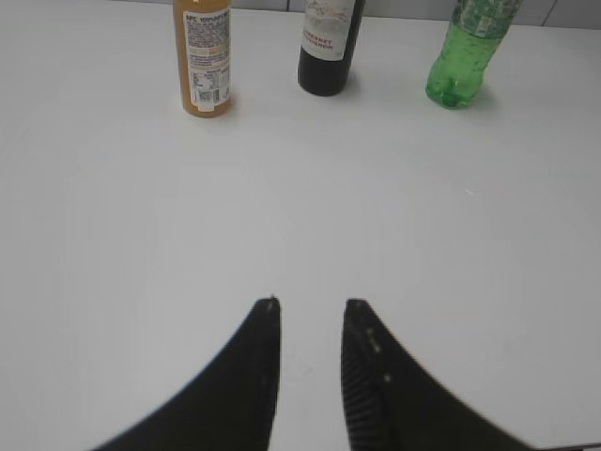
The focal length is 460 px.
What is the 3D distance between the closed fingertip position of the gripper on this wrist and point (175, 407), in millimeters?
53

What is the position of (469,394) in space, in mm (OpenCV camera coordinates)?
(118, 129, 326)

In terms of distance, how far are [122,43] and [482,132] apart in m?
0.425

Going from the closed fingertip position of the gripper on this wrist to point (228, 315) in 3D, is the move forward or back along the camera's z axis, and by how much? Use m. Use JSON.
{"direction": "forward", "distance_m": 0.221}

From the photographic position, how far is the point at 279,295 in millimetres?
356

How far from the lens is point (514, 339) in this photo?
35.8 centimetres

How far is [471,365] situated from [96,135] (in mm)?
382

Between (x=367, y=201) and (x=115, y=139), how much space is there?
0.809 ft

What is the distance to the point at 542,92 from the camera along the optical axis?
587mm

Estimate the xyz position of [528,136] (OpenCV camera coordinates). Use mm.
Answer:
(256, -83, 525)

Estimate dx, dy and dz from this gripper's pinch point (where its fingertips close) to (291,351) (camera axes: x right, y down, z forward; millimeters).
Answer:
(-9, 69, 209)

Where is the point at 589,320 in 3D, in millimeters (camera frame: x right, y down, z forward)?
(233, 89, 377)

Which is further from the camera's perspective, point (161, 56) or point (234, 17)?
point (234, 17)

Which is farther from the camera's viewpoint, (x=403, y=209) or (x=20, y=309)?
(x=403, y=209)

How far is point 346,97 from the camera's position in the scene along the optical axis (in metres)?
0.532

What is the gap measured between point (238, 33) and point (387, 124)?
23.2cm

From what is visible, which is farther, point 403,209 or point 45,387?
point 403,209

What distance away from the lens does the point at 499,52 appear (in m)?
0.641

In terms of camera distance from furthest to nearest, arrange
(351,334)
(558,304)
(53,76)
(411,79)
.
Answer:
1. (411,79)
2. (53,76)
3. (558,304)
4. (351,334)

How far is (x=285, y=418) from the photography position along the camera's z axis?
0.301m

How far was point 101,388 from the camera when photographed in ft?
0.984

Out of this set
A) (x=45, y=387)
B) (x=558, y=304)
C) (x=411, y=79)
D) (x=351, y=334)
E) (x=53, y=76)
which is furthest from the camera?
(x=411, y=79)

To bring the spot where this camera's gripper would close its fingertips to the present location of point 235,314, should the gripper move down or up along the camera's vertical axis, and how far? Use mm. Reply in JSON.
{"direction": "down", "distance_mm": 45}

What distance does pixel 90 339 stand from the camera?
0.319 meters

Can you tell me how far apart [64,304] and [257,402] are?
11.93 inches

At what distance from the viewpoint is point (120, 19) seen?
0.575 m

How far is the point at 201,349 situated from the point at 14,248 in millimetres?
167
